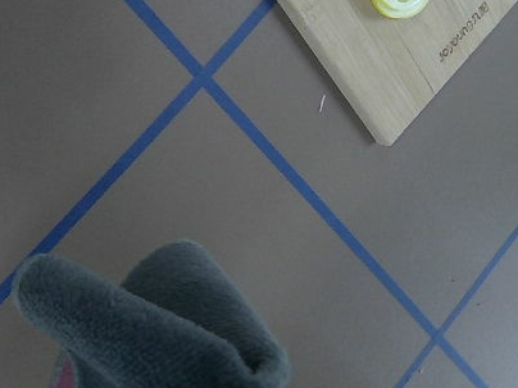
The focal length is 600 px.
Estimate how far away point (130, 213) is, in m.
0.435
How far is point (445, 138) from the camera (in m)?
0.564
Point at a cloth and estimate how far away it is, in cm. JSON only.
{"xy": [155, 336], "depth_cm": 14.2}
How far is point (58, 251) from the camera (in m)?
0.417
